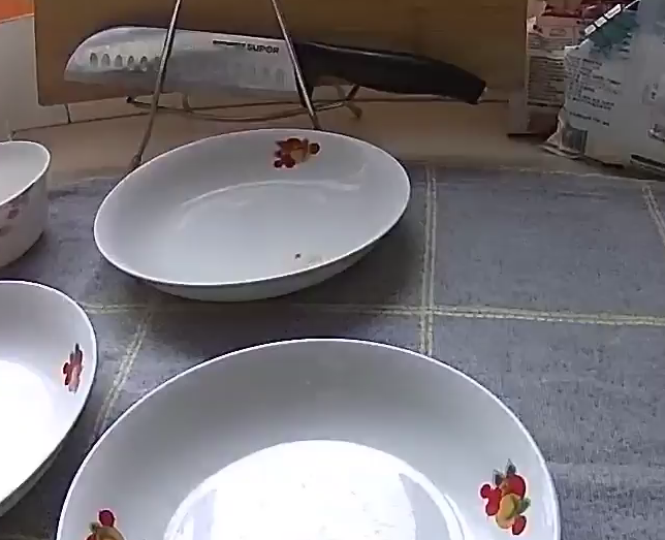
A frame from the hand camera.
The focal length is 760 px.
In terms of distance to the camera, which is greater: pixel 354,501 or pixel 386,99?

pixel 386,99

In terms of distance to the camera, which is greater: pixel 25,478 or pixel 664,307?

pixel 664,307

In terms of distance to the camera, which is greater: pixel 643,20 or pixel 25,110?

pixel 25,110

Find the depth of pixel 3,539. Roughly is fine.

29 centimeters

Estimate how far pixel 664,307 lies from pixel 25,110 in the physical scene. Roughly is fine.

54 centimeters

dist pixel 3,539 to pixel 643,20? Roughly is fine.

47 centimeters

